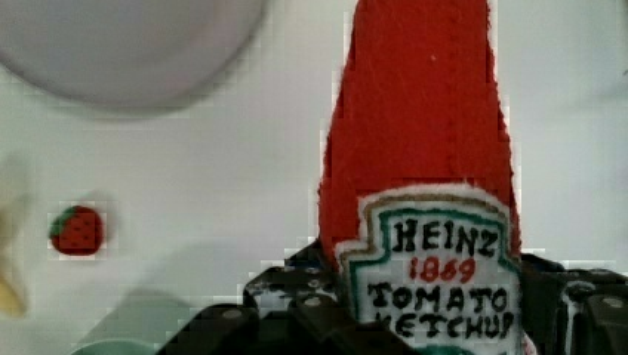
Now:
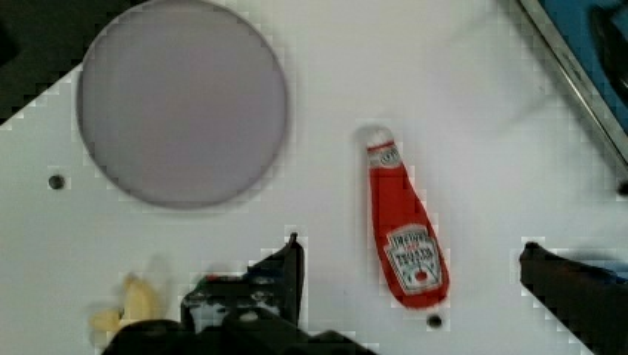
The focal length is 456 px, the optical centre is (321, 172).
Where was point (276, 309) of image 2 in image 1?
on the gripper
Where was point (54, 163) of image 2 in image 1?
out of view
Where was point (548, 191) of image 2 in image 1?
out of view
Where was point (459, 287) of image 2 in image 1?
out of view
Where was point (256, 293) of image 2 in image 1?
on the gripper
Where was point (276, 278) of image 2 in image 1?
on the gripper
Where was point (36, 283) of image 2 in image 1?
out of view
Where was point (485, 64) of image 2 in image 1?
out of view
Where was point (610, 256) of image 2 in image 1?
out of view
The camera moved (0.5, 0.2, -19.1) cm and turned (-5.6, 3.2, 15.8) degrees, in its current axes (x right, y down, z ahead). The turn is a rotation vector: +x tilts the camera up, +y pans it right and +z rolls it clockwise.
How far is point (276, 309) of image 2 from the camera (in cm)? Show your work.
Same point in image 1: it moves with the camera, so can't triangulate
Depth ≈ 11.0 cm
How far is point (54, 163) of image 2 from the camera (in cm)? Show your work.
Same point in image 1: out of view, so can't triangulate
Depth ≈ 51.2 cm
